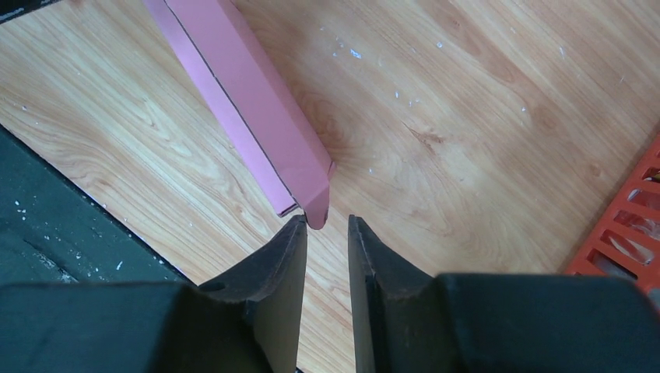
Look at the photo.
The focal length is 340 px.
### How far must you still advance to be level with the red basket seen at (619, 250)?
1.4 centimetres

### left or right to line up w/ the red basket?
Right

